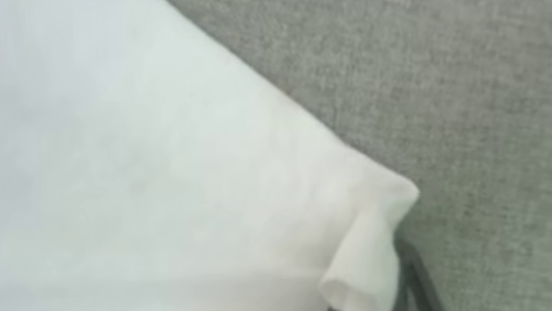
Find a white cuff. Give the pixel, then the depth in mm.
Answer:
[89, 274], 103 mm

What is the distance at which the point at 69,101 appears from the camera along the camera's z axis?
0.108 meters

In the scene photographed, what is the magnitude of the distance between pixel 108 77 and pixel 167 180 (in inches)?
0.93

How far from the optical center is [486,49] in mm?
102

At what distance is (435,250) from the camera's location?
0.096 meters

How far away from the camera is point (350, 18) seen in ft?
0.347

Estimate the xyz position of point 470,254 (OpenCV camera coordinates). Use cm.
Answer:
(4.0, 2.0, 9.5)

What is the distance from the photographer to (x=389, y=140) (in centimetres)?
10.1

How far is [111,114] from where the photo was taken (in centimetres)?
10.7

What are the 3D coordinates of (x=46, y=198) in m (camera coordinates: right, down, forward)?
(-0.044, 0.009, 0.106)

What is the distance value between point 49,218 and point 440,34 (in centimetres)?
8.7

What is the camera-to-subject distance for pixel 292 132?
0.335ft

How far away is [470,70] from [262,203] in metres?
0.052

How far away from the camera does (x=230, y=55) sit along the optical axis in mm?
107

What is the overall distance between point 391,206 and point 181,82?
0.049 m
